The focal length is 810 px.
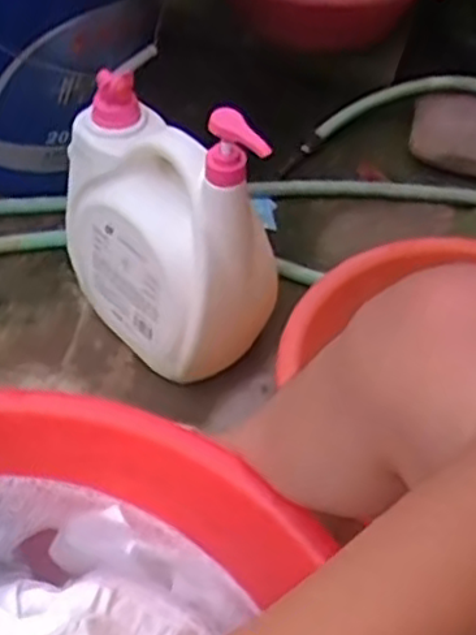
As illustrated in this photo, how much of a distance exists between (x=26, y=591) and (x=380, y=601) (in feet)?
1.398

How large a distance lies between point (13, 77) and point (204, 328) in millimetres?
373

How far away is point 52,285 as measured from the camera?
0.978m

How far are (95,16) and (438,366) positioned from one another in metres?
0.663

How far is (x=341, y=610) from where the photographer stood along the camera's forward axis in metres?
0.256

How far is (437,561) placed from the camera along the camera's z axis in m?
0.260

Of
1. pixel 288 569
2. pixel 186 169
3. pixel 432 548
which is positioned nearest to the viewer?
pixel 432 548

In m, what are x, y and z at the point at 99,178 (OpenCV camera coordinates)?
(-0.139, -0.138, 0.813)

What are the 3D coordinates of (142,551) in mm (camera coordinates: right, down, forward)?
(-77, 188, 644)

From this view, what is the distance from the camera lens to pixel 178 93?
4.491ft

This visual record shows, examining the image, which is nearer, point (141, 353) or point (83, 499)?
point (83, 499)

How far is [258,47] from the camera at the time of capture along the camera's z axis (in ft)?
3.965

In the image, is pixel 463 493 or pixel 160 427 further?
pixel 160 427

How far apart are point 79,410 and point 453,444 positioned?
1.184ft

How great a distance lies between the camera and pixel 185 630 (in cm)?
60.3

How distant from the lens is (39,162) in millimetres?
1001

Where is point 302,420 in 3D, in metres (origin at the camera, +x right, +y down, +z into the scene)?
(0.036, 0.059, 0.459)

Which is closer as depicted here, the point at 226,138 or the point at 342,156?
the point at 226,138

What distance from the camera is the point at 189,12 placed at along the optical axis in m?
1.213

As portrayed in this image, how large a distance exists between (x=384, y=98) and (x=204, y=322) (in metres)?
0.504

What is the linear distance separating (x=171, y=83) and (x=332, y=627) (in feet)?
3.986

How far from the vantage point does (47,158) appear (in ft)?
3.274

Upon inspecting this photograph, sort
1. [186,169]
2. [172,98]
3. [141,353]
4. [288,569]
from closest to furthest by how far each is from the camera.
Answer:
[288,569], [186,169], [141,353], [172,98]
